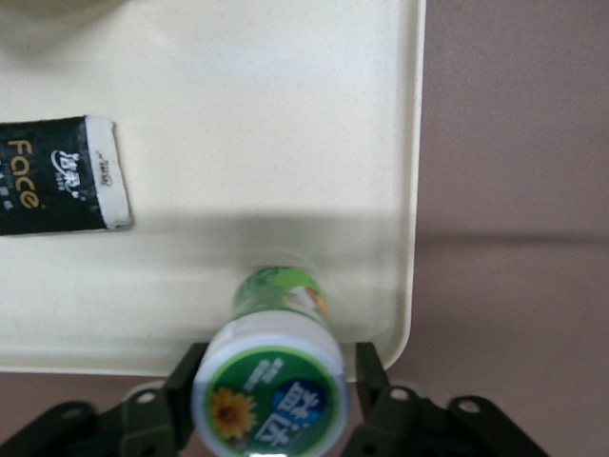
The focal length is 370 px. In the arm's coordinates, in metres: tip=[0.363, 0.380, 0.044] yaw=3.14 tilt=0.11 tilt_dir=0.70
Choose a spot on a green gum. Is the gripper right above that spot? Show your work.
Green gum: at (277, 382)
Spot straight below the gripper: (285, 355)
Error right in the picture ≈ 0.003 m
Error up in the picture ≈ 0.011 m (measured in the arm's xy plane; from this camera angle, the point appears below the landing spot)
Picture right, in the arm's axes = (cos(yaw), sin(yaw)) = (cos(3.14), sin(3.14)) = (-1.000, 0.002)
Picture up, in the arm's axes = (-sin(yaw), cos(yaw)) = (-0.002, -1.000)
Move = error right · picture right + error up · picture up = 0.003 · (-1.000, 0.002) + 0.011 · (-0.002, -1.000) = (-0.003, -0.011) m
Target = tip + move = (0.363, 0.380) + (-0.003, -0.011) = (0.360, 0.369) m
Length of the move = √((-0.003)² + (-0.011)²) = 0.011 m
Lined up (within 0.02 m)? 0.011 < 0.02, so yes
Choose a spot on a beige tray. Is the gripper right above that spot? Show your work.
Beige tray: at (286, 125)
Spot straight below the gripper: (285, 355)
Error right in the picture ≈ -0.003 m
Error up in the picture ≈ 0.098 m
Picture right, in the arm's axes = (cos(yaw), sin(yaw)) = (cos(3.14), sin(3.14)) = (-1.000, 0.002)
Picture up, in the arm's axes = (-sin(yaw), cos(yaw)) = (-0.002, -1.000)
Move = error right · picture right + error up · picture up = -0.003 · (-1.000, 0.002) + 0.098 · (-0.002, -1.000) = (0.003, -0.098) m
Target = tip + move = (0.363, 0.380) + (0.003, -0.098) = (0.366, 0.282) m
Length of the move = √(0.003² + (-0.098)²) = 0.098 m
Lined up (within 0.02 m)? 0.098 ≥ 0.02, so no
